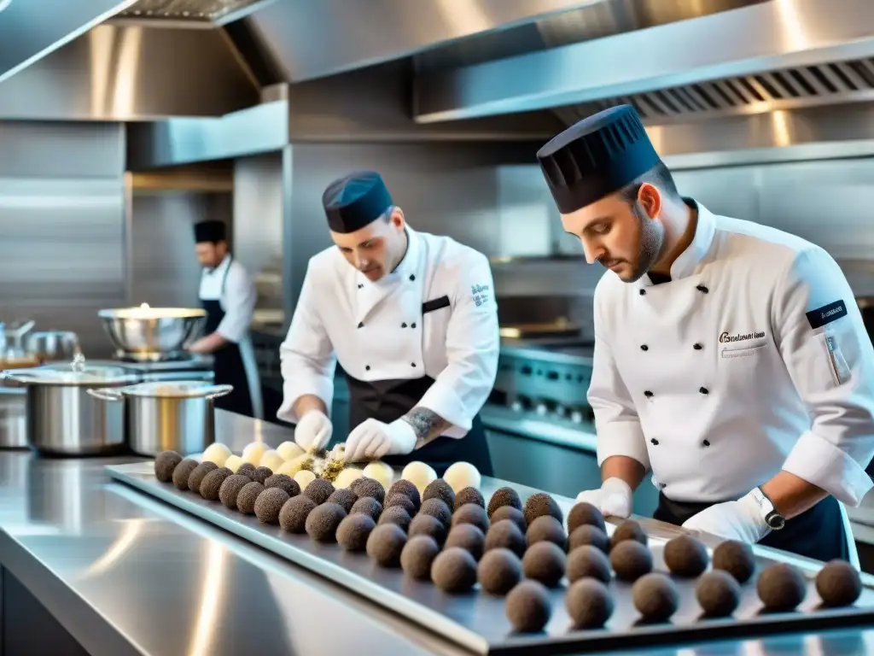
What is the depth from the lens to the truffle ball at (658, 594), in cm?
148.1
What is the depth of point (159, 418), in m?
2.979
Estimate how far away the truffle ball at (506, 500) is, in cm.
198.1
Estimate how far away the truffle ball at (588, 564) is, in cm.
160.1
